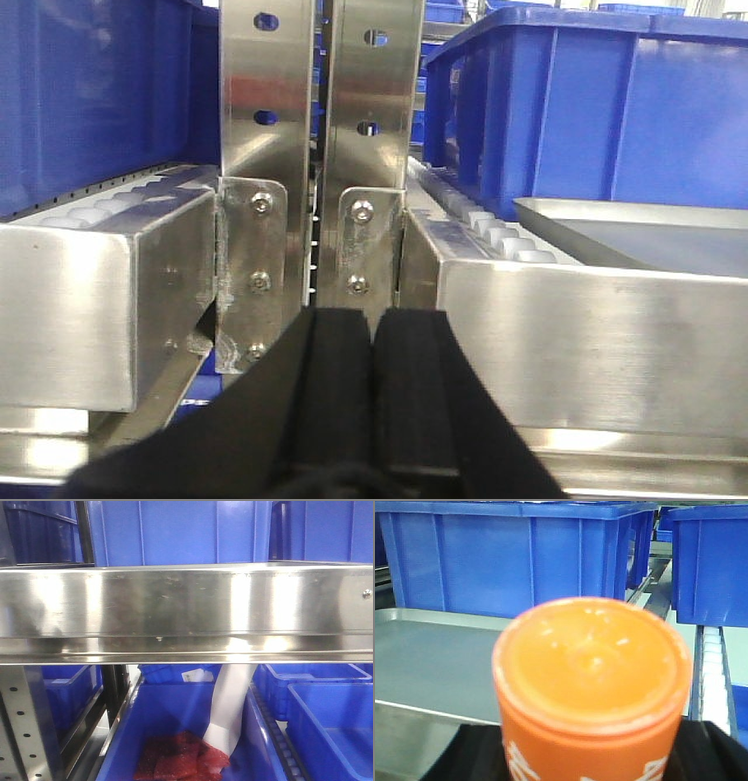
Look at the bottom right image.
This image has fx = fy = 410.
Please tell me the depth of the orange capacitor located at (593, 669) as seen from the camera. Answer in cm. It's about 8.9 centimeters away.
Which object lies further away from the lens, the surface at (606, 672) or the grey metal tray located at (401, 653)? The grey metal tray located at (401, 653) lies farther out.
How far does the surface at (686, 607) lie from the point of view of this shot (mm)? The camera is 633 millimeters from the surface at (686, 607).
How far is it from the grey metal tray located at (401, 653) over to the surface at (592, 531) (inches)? approx 10.6 inches
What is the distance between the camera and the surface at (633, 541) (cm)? Looks like 74.7 centimeters.
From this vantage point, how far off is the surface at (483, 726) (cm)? 11.2 centimeters.
